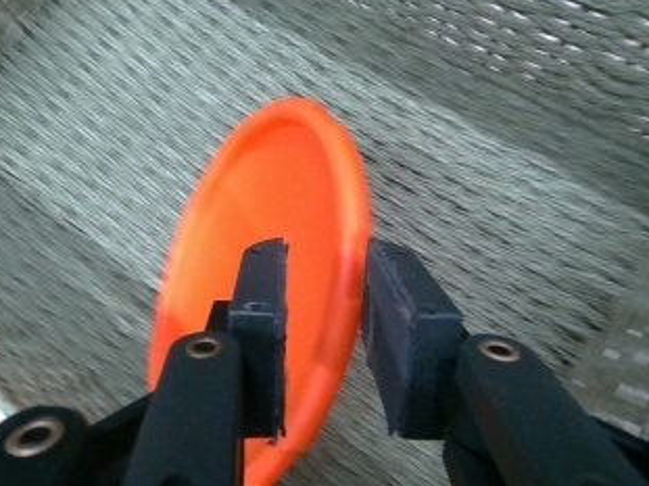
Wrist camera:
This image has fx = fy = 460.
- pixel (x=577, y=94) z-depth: 0.23 metres.
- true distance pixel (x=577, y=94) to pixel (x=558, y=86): 0.01 metres.
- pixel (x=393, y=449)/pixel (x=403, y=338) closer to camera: Pixel (x=403, y=338).
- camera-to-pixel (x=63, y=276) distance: 0.24 metres.
